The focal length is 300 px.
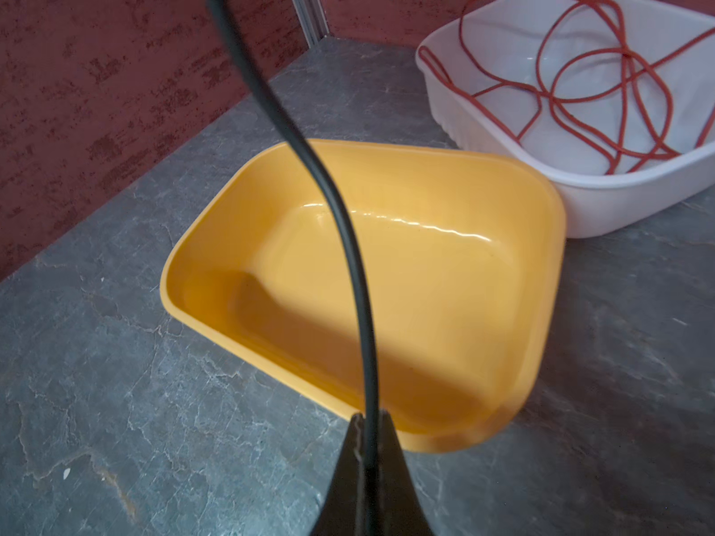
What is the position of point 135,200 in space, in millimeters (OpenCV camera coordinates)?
(-311, -89, 428)

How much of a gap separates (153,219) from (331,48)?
1.263 feet

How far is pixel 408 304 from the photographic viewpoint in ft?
0.715

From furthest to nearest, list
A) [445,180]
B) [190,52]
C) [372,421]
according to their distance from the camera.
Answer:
[190,52]
[445,180]
[372,421]

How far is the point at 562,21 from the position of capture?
0.883ft

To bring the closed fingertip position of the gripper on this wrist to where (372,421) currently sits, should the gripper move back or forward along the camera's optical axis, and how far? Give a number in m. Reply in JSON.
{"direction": "back", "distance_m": 0.020}

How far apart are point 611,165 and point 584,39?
12.2 cm

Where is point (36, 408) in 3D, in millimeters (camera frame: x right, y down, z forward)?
(-285, 117, 278)

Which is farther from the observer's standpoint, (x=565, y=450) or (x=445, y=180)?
(x=445, y=180)

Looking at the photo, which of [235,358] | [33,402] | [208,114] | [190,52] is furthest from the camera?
[208,114]

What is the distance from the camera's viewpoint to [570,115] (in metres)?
0.252

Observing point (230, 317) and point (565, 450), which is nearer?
point (565, 450)

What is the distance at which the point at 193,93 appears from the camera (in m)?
0.513

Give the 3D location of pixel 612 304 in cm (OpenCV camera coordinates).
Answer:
(15.7, 2.1, 18.2)

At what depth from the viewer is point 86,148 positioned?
0.458 meters

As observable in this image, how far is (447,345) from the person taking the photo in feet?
0.638

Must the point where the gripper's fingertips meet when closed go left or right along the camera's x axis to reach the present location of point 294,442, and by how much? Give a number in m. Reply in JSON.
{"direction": "left", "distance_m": 0.042}

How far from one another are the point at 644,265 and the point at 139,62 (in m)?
0.640

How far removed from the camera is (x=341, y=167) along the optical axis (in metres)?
0.254

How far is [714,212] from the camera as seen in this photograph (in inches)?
7.51

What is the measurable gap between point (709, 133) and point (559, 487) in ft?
0.741

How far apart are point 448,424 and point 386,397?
1.52 inches

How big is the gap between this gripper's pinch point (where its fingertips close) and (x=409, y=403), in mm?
98

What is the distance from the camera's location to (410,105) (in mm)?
356

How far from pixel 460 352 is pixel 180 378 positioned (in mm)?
218

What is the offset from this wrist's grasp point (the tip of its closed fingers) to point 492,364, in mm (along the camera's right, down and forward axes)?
(80, 6, 86)
